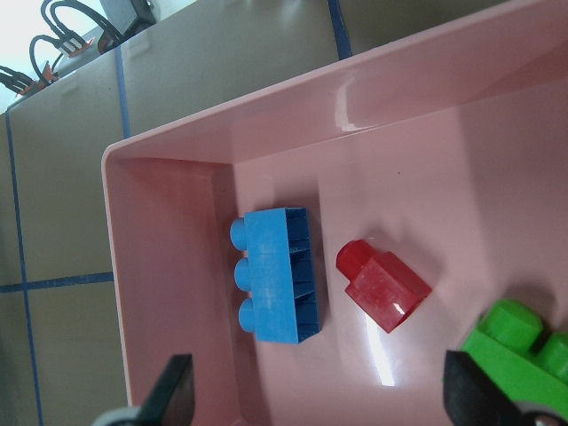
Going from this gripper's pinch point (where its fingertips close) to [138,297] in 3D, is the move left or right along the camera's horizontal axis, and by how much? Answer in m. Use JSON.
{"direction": "left", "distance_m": 0.116}

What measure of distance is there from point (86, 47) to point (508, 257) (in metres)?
0.540

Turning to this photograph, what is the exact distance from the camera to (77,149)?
0.480 m

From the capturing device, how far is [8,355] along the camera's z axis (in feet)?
1.897

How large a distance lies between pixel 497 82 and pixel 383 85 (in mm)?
67

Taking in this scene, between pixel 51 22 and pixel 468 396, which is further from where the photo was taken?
pixel 51 22

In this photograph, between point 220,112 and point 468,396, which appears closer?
point 468,396

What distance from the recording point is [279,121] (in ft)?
0.837

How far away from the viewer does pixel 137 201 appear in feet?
0.993

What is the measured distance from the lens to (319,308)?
0.313 meters

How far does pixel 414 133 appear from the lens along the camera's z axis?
0.274 meters

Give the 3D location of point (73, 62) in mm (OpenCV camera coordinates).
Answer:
(-280, -198, 542)

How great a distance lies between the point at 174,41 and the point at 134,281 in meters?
0.236

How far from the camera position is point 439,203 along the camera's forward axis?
26.7 cm

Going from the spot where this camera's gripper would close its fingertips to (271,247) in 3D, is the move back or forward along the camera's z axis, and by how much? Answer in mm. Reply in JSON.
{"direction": "forward", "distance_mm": 135}

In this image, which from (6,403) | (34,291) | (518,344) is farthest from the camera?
(6,403)

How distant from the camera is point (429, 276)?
0.892ft

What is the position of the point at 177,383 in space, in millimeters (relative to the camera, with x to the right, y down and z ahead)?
(-33, 52, 125)

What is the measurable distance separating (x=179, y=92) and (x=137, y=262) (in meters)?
0.178

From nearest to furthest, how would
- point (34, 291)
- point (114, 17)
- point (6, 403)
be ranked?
point (114, 17), point (34, 291), point (6, 403)

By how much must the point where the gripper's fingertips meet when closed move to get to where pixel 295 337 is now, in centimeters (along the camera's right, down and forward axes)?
(-0.5, 2.8, 12.4)

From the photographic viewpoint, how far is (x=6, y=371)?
1.911 feet

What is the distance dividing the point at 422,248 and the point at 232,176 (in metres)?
0.168

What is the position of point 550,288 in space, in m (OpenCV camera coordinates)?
(0.152, 0.044, 0.236)

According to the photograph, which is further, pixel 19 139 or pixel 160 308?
pixel 19 139

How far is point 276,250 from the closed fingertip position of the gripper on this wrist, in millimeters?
138

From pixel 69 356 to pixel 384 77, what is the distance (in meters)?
0.491
